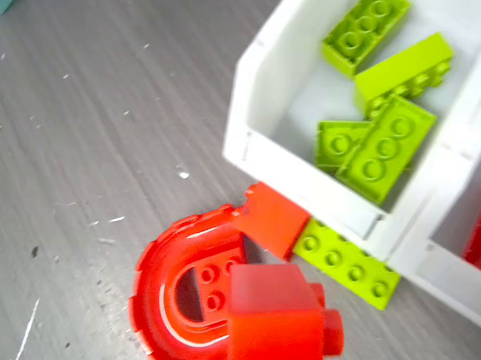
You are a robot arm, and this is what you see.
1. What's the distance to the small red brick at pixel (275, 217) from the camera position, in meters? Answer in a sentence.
In camera coordinates, the small red brick at pixel (275, 217) has a depth of 0.229m.
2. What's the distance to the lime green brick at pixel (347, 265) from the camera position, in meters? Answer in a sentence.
In camera coordinates, the lime green brick at pixel (347, 265) has a depth of 0.228m.
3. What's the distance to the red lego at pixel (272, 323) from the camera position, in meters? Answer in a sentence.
In camera coordinates, the red lego at pixel (272, 323) has a depth of 0.073m.
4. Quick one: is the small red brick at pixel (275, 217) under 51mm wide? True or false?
True.
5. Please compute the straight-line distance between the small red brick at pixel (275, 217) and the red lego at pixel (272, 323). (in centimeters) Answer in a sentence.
The direct distance between the small red brick at pixel (275, 217) and the red lego at pixel (272, 323) works out to 15.6cm.
